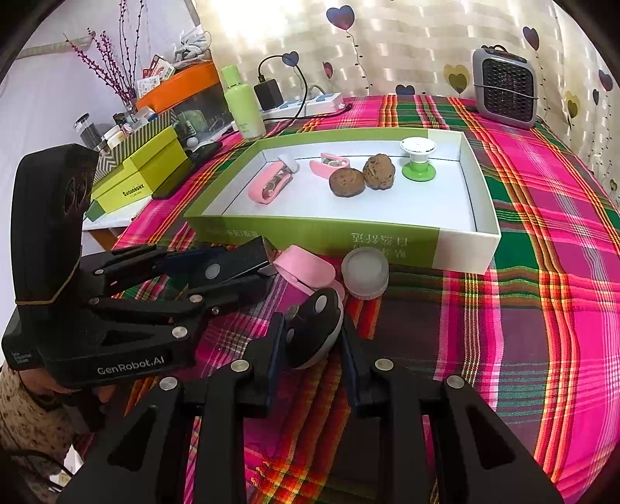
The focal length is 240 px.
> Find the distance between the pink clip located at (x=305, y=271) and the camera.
~0.135 m.
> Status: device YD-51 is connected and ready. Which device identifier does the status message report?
YD-51
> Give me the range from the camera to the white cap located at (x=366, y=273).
~0.129 m.
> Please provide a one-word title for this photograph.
Tabletop
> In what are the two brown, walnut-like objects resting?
In the open, white-lined box
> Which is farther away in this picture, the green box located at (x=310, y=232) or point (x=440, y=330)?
The green box located at (x=310, y=232).
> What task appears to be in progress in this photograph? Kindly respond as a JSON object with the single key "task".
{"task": "grasping a small black-and-white object with a gripper"}
